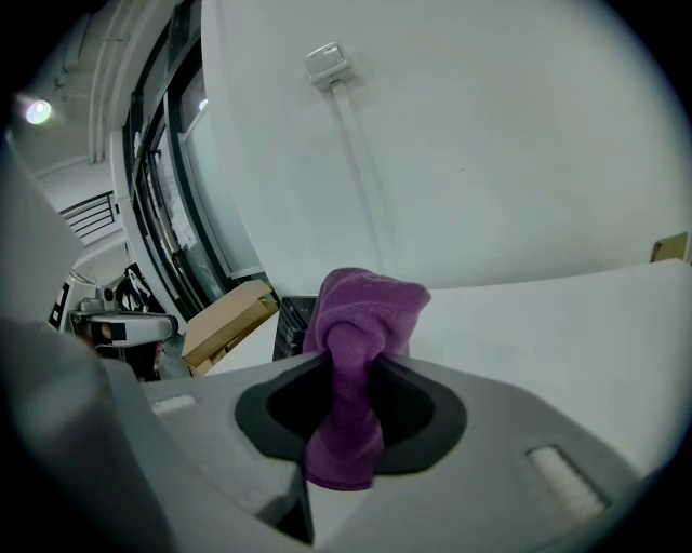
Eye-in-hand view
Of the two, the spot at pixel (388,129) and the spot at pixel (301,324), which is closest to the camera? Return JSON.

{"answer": "spot at pixel (301,324)"}

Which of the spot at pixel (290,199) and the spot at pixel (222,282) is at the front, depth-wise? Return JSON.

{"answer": "spot at pixel (290,199)"}

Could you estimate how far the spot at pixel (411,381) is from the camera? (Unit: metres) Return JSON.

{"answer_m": 0.070}

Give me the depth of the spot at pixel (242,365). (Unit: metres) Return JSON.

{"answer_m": 0.260}

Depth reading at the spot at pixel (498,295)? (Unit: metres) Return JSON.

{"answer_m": 0.212}

